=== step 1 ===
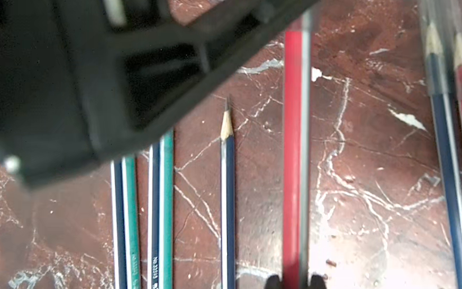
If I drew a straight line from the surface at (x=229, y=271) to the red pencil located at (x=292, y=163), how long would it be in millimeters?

About 121 mm

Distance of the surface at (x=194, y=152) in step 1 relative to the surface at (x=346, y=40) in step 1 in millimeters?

About 100 mm

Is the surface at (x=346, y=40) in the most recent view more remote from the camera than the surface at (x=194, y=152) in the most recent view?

No

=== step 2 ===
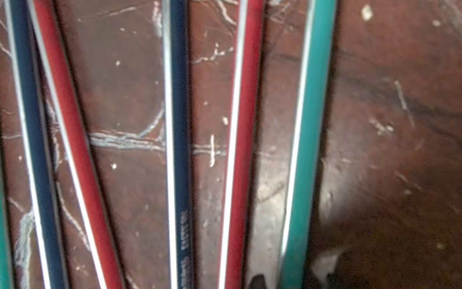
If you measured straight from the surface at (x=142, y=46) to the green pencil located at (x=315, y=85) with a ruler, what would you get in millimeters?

About 60 mm

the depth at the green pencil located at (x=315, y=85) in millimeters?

About 88 mm

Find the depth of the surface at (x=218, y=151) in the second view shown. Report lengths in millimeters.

About 111 mm

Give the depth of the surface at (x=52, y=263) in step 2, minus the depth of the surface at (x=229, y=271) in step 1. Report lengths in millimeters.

-42 mm

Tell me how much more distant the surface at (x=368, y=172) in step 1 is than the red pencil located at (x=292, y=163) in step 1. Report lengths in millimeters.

About 68 mm

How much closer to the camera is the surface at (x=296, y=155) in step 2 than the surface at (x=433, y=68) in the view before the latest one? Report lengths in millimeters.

38 mm

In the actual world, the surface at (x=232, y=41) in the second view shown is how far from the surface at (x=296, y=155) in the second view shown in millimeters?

About 35 mm

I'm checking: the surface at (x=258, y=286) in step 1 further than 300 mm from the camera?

No

